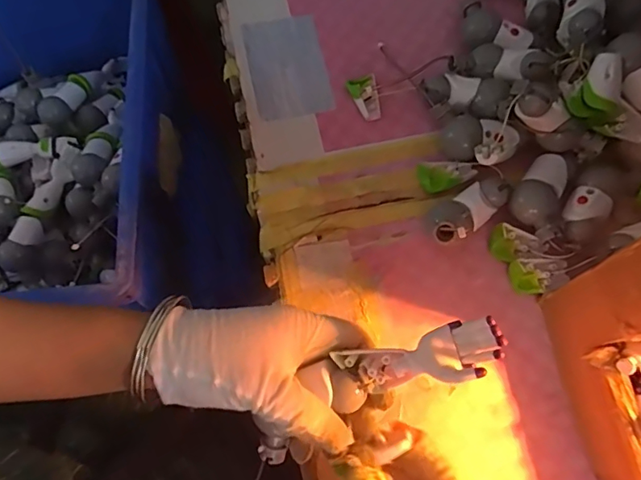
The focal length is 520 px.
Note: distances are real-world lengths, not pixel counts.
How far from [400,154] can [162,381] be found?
0.278 metres

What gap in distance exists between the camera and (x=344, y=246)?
0.416 m

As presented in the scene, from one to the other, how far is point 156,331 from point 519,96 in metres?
0.300

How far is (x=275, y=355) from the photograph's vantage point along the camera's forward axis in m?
0.281

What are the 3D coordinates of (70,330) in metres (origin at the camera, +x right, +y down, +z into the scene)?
(-0.138, 0.050, 0.285)

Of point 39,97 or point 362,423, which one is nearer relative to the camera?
point 362,423

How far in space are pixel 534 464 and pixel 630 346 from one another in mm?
108

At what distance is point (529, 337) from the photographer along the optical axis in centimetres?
39.4

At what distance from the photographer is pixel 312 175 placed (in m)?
0.438

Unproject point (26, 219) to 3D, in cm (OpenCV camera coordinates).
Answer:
(-31.4, -2.2, 55.0)

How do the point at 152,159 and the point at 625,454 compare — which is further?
the point at 152,159

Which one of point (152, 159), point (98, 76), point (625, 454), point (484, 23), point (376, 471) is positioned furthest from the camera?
point (98, 76)

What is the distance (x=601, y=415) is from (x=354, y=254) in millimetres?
200

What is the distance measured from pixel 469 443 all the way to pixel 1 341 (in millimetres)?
307

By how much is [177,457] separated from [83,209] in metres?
0.293

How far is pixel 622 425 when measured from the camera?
0.316 meters

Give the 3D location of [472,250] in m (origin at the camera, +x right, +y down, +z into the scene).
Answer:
(0.119, 0.008, 0.404)

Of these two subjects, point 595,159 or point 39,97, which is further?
point 39,97

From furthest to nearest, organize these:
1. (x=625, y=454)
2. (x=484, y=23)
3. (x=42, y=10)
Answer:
(x=42, y=10)
(x=484, y=23)
(x=625, y=454)

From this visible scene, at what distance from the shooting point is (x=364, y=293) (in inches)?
15.80

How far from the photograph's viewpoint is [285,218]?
16.83 inches

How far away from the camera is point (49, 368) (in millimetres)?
287

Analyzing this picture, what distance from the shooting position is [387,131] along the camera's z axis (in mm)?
454
